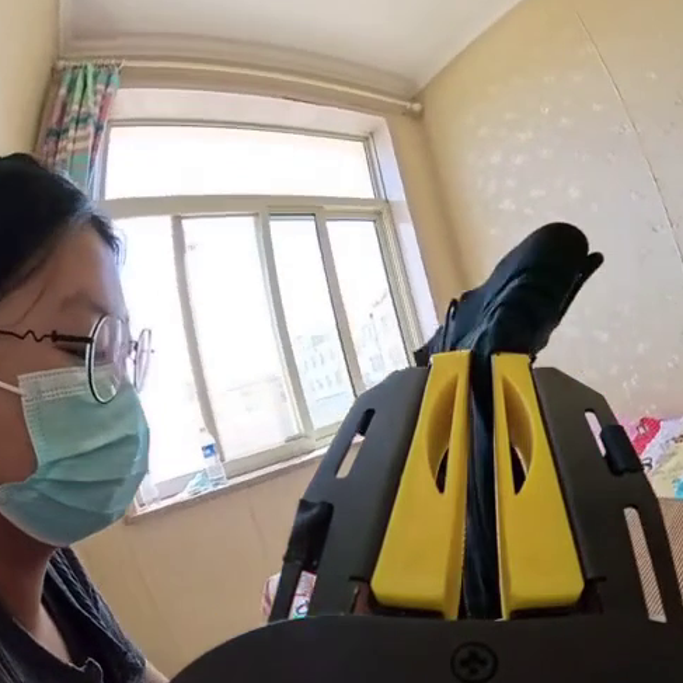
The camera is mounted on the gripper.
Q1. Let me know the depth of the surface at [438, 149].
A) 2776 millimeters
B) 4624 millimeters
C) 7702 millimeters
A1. A

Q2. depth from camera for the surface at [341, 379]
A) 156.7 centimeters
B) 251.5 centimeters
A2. B

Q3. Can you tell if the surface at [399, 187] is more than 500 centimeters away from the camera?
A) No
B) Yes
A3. A

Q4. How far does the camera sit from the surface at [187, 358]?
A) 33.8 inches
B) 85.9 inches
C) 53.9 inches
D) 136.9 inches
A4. B

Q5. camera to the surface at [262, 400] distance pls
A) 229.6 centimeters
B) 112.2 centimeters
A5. A

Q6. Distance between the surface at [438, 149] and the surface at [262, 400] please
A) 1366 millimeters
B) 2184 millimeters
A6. B

